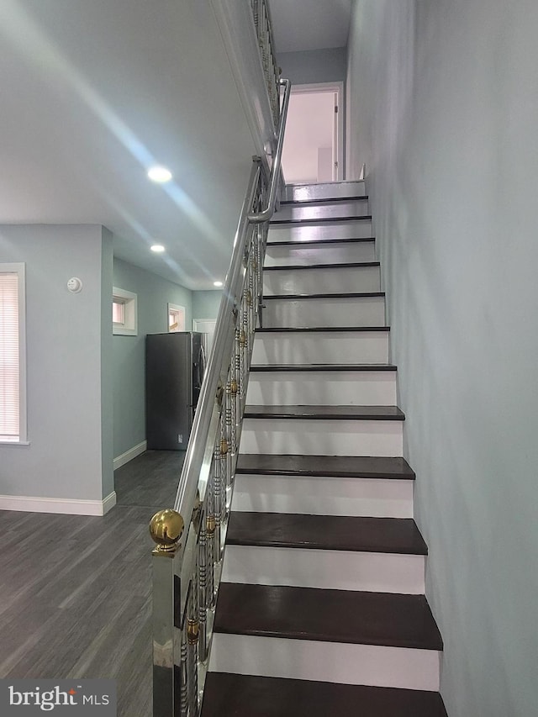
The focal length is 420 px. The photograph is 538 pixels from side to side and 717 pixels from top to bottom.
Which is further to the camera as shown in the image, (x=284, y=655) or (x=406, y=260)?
(x=406, y=260)

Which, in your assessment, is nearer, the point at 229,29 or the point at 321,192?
the point at 229,29

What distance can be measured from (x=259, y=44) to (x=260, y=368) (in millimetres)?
1741

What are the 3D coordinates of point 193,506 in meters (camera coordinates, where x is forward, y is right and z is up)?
(1.10, -0.20, -0.39)

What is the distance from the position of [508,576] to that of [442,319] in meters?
0.73

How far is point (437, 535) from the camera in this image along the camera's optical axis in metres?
1.35

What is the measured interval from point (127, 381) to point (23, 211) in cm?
277

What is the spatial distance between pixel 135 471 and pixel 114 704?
3.56 metres

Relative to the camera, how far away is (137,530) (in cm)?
340

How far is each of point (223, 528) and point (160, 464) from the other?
414 centimetres

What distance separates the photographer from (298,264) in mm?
3096

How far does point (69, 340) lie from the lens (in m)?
3.78

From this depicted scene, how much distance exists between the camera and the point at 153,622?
92 cm

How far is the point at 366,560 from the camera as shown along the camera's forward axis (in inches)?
60.2

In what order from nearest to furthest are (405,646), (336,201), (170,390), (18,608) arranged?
(405,646), (18,608), (336,201), (170,390)

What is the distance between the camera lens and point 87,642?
2.07m

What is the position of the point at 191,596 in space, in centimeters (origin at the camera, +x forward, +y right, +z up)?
(109, -20, -62)

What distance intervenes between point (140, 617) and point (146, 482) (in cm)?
254

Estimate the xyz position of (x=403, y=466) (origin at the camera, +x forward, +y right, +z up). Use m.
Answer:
(1.79, 0.57, -0.46)

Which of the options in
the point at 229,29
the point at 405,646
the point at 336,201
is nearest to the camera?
the point at 405,646

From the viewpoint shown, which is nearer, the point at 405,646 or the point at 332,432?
the point at 405,646

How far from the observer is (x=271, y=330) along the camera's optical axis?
8.03 feet

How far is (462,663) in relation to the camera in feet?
3.62
